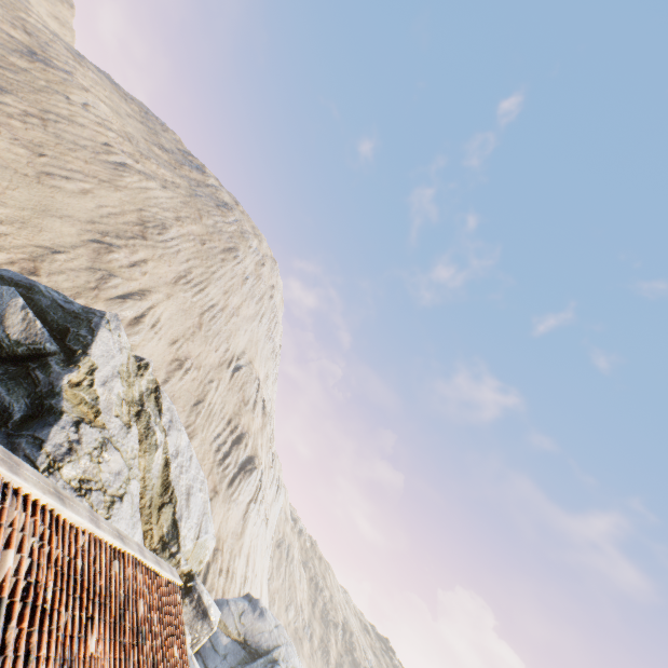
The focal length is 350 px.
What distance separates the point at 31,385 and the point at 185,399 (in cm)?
2720

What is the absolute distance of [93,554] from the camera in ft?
16.9

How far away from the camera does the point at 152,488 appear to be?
14.5 m

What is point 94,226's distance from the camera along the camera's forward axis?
33.8 meters

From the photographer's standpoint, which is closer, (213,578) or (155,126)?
(213,578)

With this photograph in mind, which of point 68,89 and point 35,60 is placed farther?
point 68,89

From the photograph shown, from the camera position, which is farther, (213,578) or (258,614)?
(213,578)

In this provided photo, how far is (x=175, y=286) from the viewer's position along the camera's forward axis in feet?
141

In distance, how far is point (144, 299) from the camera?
34780mm

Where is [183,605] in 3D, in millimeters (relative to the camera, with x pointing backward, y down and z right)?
(-14032, 11048, -6219)

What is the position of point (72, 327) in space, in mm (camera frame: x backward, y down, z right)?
(-14326, -279, -11095)

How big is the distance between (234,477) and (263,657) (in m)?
25.3

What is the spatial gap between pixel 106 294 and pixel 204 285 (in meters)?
19.2

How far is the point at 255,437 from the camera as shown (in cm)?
5016

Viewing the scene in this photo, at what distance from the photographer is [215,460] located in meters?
38.7

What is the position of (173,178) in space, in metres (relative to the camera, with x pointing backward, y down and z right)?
(-55.02, -25.07, -26.39)

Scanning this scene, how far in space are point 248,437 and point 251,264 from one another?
119 feet

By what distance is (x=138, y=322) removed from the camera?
3315cm

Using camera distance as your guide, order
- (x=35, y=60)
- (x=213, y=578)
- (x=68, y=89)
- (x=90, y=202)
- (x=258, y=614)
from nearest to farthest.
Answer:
(x=258, y=614) < (x=213, y=578) < (x=90, y=202) < (x=35, y=60) < (x=68, y=89)

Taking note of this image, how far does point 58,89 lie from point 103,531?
53.7 m

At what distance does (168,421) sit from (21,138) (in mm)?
31984

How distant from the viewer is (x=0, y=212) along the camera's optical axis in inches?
978

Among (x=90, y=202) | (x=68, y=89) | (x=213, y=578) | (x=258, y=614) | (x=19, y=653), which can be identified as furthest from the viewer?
(x=68, y=89)
